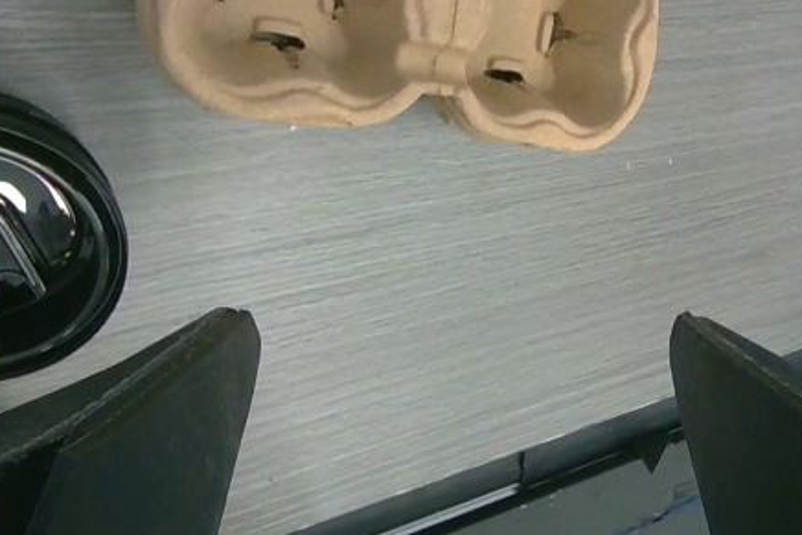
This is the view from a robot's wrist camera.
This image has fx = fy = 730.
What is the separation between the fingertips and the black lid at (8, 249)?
It measures 6.9 inches.
